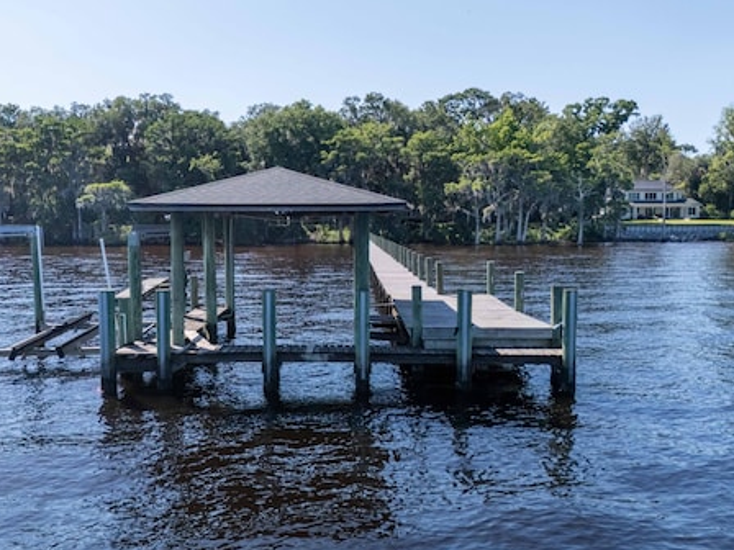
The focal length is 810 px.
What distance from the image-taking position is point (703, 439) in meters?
13.9

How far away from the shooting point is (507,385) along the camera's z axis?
17075mm

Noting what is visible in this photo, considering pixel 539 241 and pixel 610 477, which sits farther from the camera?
pixel 539 241

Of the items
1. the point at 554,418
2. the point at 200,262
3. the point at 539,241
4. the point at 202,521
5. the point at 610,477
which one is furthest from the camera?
the point at 539,241

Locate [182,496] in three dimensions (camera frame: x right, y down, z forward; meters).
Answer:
(-2.51, 3.03, 10.89)

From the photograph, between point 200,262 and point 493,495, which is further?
point 200,262

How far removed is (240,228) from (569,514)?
69.4m

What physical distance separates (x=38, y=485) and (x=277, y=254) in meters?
51.4

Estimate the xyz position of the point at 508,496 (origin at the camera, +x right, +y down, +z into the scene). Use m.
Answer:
(1.93, 3.04, 11.22)

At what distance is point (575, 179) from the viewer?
79.2 m

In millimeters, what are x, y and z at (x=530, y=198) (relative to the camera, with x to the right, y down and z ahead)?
(15493, -7270, 78516)

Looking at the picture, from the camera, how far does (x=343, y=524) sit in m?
10.2

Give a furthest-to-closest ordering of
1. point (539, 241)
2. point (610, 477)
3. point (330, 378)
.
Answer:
point (539, 241)
point (330, 378)
point (610, 477)

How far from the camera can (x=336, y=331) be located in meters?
23.1

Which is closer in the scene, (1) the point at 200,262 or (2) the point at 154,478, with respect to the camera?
(2) the point at 154,478

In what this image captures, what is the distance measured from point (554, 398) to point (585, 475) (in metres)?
3.86

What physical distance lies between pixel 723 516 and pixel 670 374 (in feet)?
27.7

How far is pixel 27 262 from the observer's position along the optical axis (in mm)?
51698

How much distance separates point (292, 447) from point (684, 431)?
682cm

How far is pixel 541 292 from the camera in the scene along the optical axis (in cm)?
3477

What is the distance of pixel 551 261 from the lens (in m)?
54.6

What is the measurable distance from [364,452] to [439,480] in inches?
58.6

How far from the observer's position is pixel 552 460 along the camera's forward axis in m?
12.6
